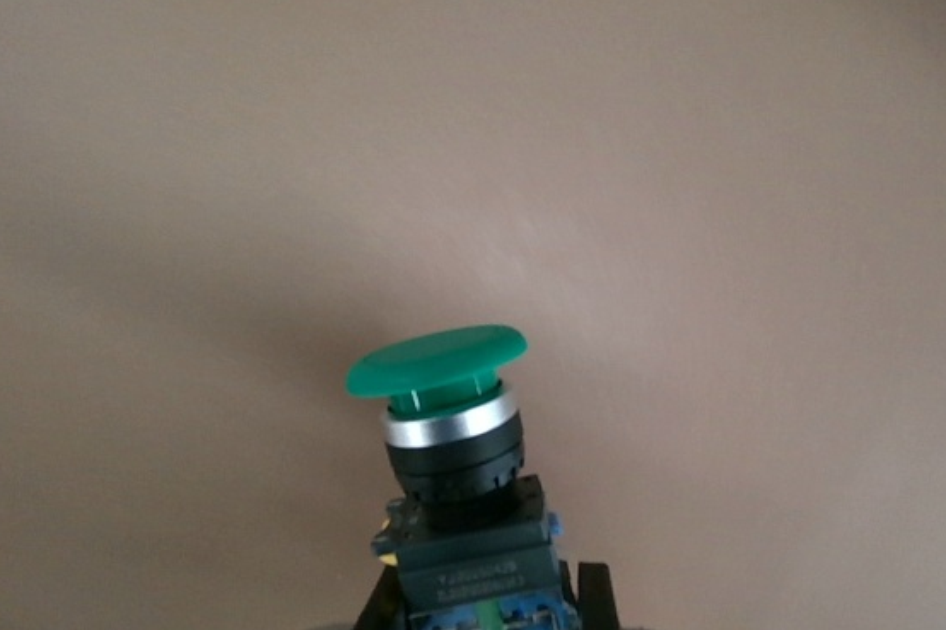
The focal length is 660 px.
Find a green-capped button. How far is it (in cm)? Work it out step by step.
Pixel: (432, 374)
Edges: (349, 391), (520, 355)
Size in pixels = sqrt((520 - 349)**2 + (391 - 355)**2) = 175 px
Real size ~ 3.7 cm
Distance = focal length * real size / size in pixels = 660 * 3.7 / 175 = 14.0 cm
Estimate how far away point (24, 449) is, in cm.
27.4
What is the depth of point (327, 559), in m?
0.294
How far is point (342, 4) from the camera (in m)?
0.269
